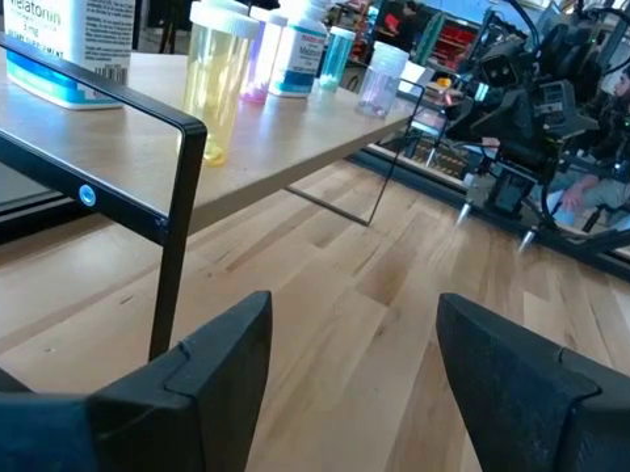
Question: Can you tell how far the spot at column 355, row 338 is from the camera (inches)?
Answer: About 13.5 inches.

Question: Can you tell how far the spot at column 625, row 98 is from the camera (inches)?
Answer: About 20.9 inches.

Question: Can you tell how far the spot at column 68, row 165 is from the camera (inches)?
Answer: About 6.0 inches.

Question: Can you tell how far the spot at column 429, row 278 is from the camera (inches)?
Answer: About 18.3 inches.

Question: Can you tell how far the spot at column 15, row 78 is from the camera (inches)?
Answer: About 7.9 inches.

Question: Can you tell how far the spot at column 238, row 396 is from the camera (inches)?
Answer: About 3.0 inches.

